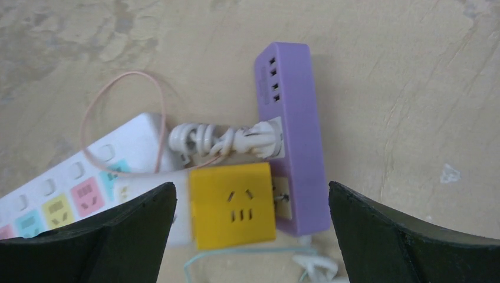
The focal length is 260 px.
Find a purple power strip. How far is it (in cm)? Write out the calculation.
Pixel: (283, 66)
Endpoints: (279, 42), (304, 235)
Apparent size = √((304 - 279)² + (235 - 42)²) = 195 px
True size ≈ 15.1 cm
Distance from the camera = focal length · true size / apparent size = 260 · 15.1 / 195 = 20.1 cm
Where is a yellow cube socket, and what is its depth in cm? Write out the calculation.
Pixel: (232, 188)
Endpoints: (191, 210), (273, 202)
Apparent size = √((273 - 191)² + (210 - 202)²) = 82 px
True size ≈ 5.9 cm
Distance from the camera = focal length · true size / apparent size = 260 · 5.9 / 82 = 18.7 cm
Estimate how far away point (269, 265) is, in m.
0.255
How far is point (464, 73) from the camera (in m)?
0.224
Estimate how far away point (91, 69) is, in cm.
30.7
